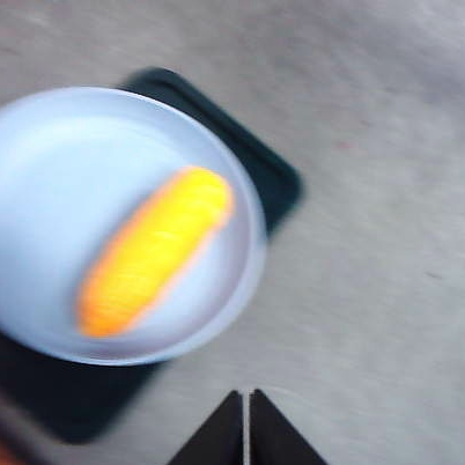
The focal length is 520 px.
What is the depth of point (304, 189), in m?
0.438
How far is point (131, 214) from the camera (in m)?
0.386
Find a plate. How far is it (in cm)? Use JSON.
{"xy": [19, 185], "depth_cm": 36.7}
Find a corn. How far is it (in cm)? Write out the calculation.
Location: (154, 248)
Edges: (82, 331), (217, 173)
Apparent span = √((217 − 82)² + (331 − 173)²) = 208 px
Actual span ≈ 14.2 cm
Distance from the camera = focal length × actual span / apparent span = 520 × 14.2 / 208 = 35.5 cm
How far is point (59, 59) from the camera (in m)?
0.427
